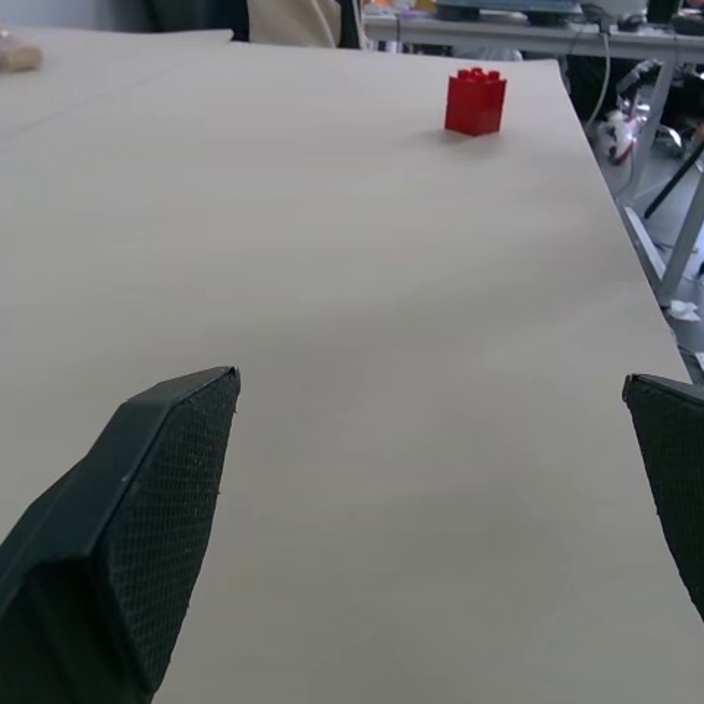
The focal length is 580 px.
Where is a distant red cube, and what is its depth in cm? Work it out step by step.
Position in the image: (477, 100)
Endpoints: (471, 136), (479, 66)
Apparent span = √((479 − 471)² + (136 − 66)²) = 70 px
Physical span ≈ 5.2 cm
Distance = focal length × physical span / apparent span = 580 × 5.2 / 70 = 43.1 cm
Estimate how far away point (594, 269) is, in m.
0.279
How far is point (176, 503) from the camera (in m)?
0.073
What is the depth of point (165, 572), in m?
0.070
